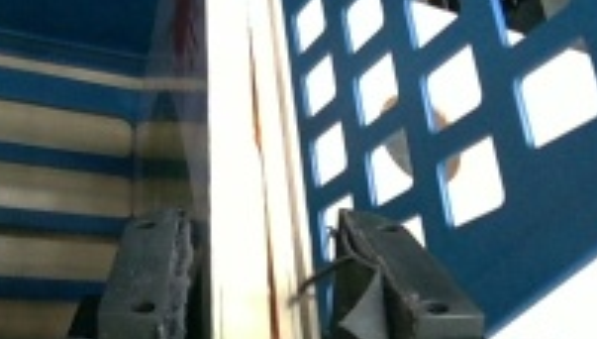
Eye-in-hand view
Comparing the point at 84,123 and the point at 399,278, the smaller distance from the camera belongs to the point at 399,278.
Looking through the camera, the point at 458,25 is about 12 cm away.
A straight line from the point at 473,233 to the point at 10,286 would be 15 cm long.
Relative to the camera, the point at 16,129 sits at a depth of 22 cm.
Looking at the point at 10,286 and the point at 473,233, what sits nearer the lens is the point at 473,233.
The estimated depth of the point at 491,263 from the camera is 10 cm.
